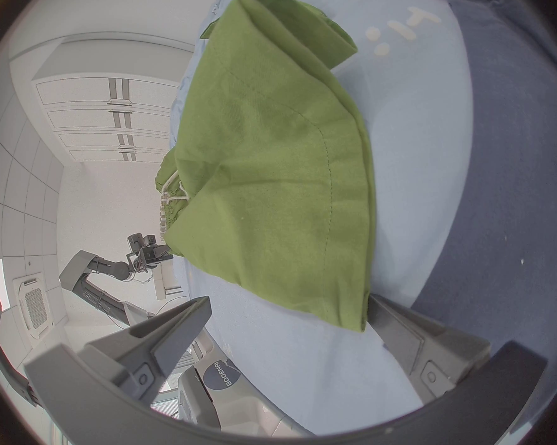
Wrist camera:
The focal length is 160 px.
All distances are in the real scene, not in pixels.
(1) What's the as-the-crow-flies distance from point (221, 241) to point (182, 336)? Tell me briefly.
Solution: distance from point (221, 241) to point (182, 336) is roughly 0.122 metres
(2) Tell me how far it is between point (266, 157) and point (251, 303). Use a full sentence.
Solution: The direct distance between point (266, 157) and point (251, 303) works out to 0.151 metres.
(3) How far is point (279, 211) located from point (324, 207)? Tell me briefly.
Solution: The straight-line distance between point (279, 211) and point (324, 207) is 0.034 metres.
